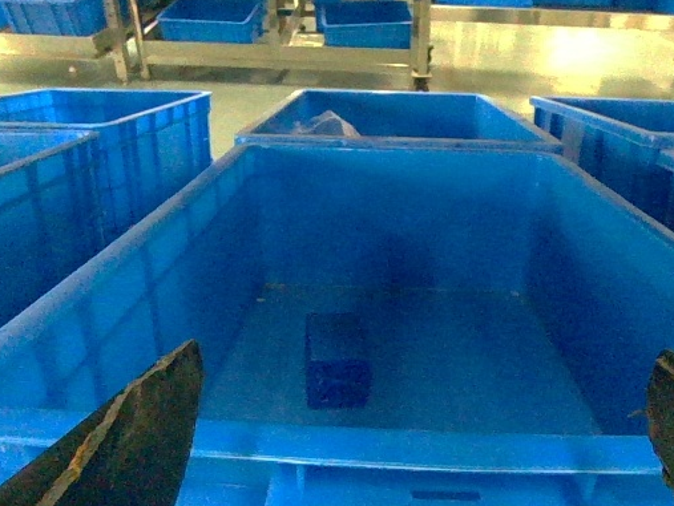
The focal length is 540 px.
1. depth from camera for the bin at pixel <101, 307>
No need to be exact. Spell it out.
Ten inches
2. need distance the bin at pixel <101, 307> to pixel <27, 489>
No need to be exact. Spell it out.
Eight inches
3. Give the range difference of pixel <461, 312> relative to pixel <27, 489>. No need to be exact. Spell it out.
Eighteen inches
